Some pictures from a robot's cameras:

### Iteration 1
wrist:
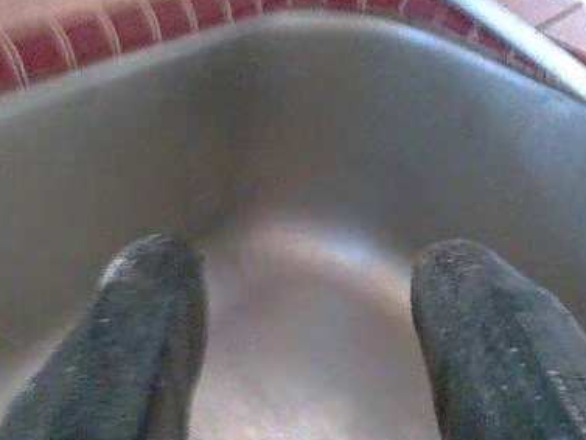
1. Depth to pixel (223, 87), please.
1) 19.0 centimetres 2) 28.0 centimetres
2
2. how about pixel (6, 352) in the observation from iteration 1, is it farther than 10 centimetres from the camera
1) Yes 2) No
1
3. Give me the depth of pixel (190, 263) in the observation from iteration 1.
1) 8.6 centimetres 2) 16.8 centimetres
1

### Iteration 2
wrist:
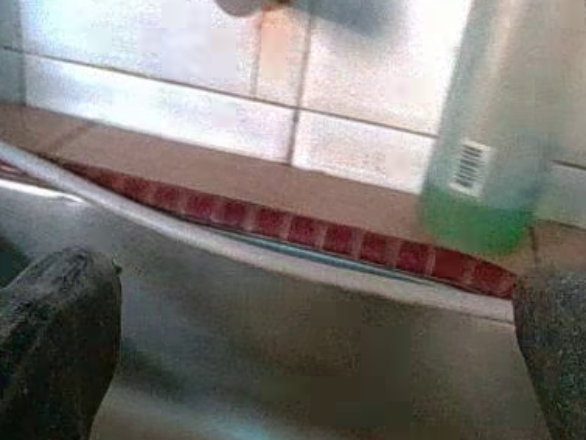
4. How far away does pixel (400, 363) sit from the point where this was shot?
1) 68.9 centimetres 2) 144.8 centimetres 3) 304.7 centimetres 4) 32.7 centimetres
4
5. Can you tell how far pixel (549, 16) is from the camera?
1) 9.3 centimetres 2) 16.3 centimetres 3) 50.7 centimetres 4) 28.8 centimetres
4
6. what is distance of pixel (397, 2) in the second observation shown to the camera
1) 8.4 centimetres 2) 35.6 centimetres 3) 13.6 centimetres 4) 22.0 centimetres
2
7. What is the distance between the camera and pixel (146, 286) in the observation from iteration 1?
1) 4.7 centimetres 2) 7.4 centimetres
2
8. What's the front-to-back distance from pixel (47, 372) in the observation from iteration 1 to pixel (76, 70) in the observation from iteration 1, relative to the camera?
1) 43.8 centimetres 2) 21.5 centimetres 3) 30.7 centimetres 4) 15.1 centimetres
4
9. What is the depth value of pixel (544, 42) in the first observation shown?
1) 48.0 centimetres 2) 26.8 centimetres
2
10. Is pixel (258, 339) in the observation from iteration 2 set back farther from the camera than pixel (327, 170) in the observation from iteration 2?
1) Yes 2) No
2
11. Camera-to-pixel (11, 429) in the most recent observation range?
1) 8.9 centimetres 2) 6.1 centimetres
2
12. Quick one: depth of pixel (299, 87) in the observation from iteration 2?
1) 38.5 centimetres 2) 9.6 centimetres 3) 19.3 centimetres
1
